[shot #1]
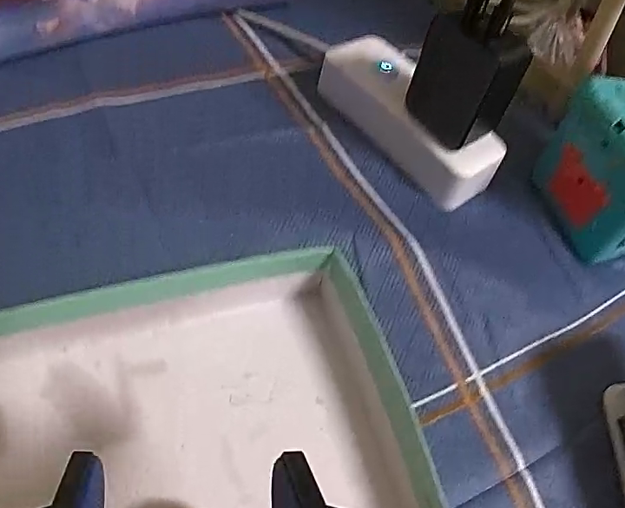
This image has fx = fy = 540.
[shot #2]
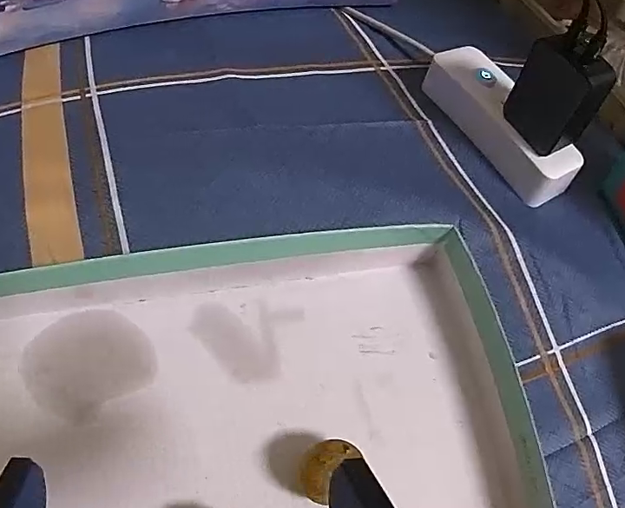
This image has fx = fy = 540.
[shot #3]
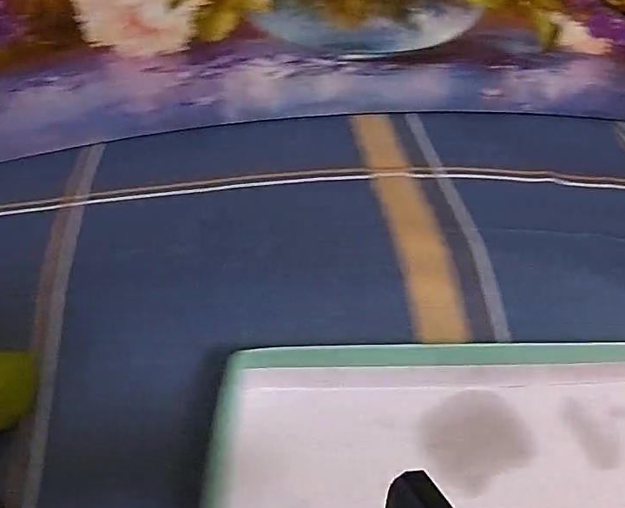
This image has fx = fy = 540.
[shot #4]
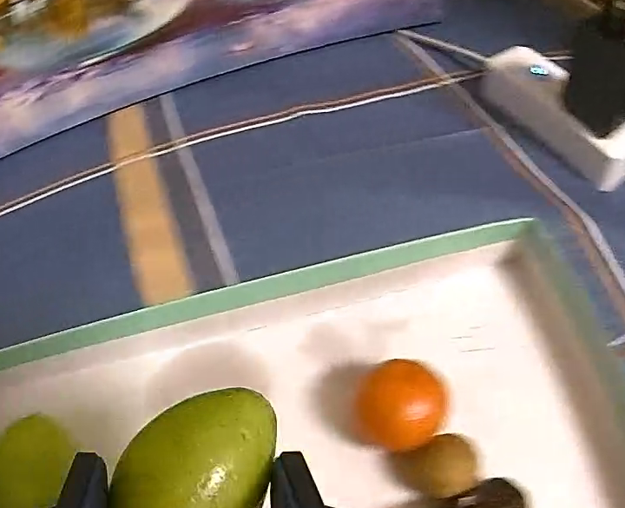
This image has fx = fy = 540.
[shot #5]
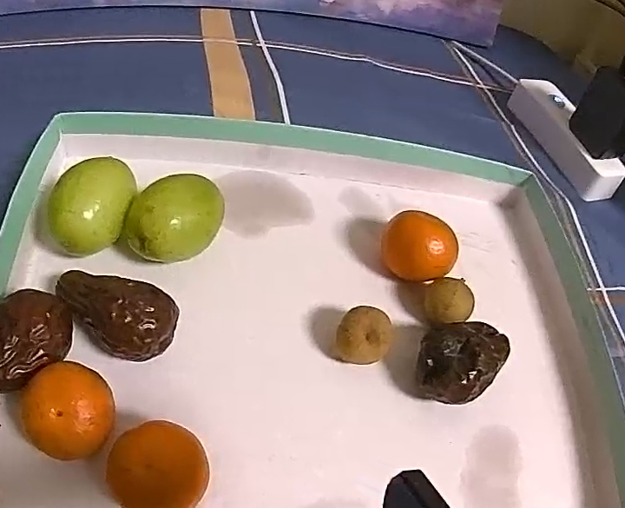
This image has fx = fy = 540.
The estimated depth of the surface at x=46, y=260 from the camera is 22.8 centimetres.
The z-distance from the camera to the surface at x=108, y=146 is 27.5 centimetres.
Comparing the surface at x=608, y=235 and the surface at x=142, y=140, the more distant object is the surface at x=608, y=235.
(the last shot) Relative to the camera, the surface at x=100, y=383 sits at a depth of 17.4 centimetres.
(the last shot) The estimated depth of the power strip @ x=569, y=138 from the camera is 38.7 centimetres.
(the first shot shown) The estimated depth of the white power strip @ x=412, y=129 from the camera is 27.9 centimetres.
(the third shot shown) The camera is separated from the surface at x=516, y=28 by 35.8 centimetres.
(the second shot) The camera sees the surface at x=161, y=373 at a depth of 21.2 centimetres.
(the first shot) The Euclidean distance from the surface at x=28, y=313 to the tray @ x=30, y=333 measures 1.2 centimetres.
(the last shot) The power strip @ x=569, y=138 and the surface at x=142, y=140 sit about 32.1 centimetres from each other.
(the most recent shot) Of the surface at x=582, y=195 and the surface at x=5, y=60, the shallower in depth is the surface at x=5, y=60.
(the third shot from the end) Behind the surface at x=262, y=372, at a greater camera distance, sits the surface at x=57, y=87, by 11.3 centimetres.
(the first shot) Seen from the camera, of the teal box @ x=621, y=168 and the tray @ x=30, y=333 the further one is the teal box.
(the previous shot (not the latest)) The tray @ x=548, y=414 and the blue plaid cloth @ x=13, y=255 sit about 31.1 centimetres from each other.
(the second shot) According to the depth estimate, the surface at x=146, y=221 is 24.9 centimetres from the camera.
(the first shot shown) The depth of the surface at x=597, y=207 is 26.8 centimetres.
